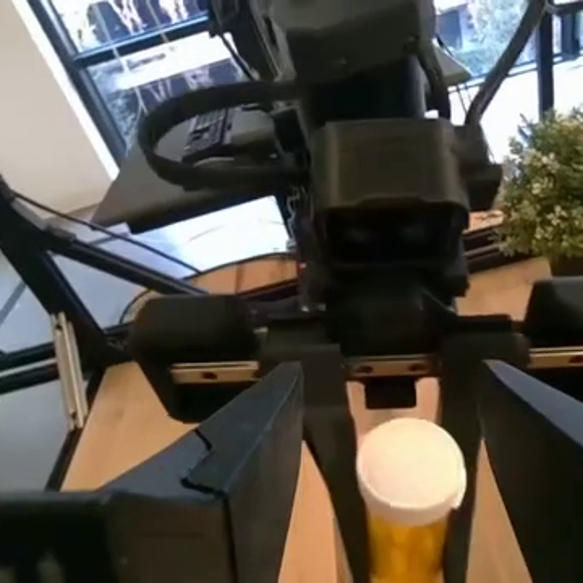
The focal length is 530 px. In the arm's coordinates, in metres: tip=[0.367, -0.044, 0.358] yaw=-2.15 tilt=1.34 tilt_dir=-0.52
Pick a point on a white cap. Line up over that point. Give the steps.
White cap: at (412, 476)
Where the gripper would land: (422, 472)
Offset right in the picture ≈ -0.002 m
Offset up in the picture ≈ 0.000 m
Picture right, in the arm's axes = (cos(yaw), sin(yaw)) = (cos(-2.15), sin(-2.15)) = (-0.547, -0.837)
Picture up, in the arm's axes = (-sin(yaw), cos(yaw)) = (0.837, -0.547)
Move = offset right × picture right + offset up × picture up = -0.002 × (-0.547, -0.837) + 0.000 × (0.837, -0.547) = (0.001, 0.002) m
Target = tip + move = (0.367, -0.044) + (0.001, 0.002) = (0.368, -0.042) m
Distance to move = √(0.001² + 0.002²) = 0.002 m
Lined up already (within 0.02 m)? 0.002 < 0.02, so yes
